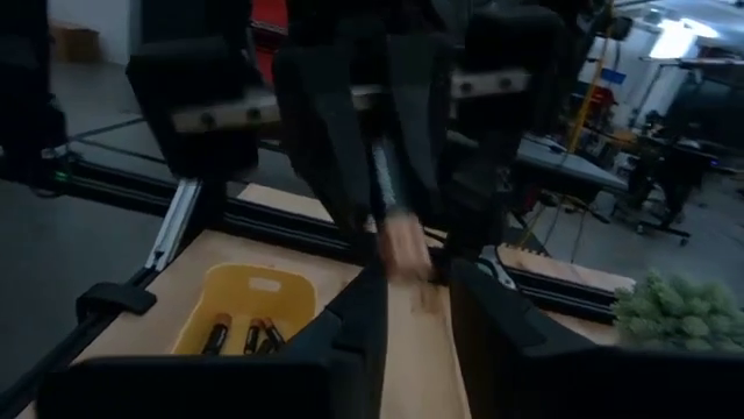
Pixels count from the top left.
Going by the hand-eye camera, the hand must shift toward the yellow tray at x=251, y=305 down.
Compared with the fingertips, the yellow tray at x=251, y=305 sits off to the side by 5 inches to the left.
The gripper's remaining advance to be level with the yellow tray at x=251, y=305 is 9 inches.
